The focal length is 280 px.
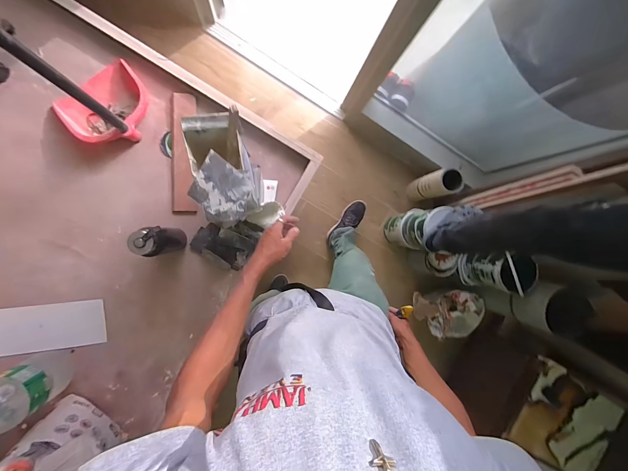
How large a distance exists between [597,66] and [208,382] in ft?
4.229

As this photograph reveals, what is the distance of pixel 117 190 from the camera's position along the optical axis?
947mm

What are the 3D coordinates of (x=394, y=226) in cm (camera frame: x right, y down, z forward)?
(38.1, -4.1, 133.9)

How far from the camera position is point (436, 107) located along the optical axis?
1.364m

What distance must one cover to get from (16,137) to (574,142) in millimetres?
1817

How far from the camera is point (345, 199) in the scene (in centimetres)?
140.5

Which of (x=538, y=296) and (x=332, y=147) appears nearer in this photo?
(x=538, y=296)

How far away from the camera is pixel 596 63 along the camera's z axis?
2.724 feet

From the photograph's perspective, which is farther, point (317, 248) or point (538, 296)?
point (317, 248)

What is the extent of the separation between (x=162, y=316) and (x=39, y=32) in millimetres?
1013

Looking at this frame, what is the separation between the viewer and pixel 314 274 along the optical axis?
1.395 m

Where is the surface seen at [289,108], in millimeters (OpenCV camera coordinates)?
(-120, -625, 1382)

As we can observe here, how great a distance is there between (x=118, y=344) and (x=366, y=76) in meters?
1.297

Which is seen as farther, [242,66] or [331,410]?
[242,66]

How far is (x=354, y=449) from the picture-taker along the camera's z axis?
0.679ft

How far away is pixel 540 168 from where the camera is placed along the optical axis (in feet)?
3.495

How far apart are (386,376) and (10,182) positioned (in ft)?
4.204

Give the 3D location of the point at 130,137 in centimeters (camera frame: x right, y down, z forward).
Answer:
(-59.4, -31.7, 91.2)

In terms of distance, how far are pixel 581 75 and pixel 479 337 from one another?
125.6cm

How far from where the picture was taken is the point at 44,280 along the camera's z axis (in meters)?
0.927

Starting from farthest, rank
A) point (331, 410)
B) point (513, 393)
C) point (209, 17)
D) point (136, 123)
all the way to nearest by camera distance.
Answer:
point (209, 17) → point (513, 393) → point (136, 123) → point (331, 410)

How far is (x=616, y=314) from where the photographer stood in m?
1.152

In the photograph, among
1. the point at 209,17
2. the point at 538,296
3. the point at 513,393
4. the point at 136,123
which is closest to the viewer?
the point at 136,123
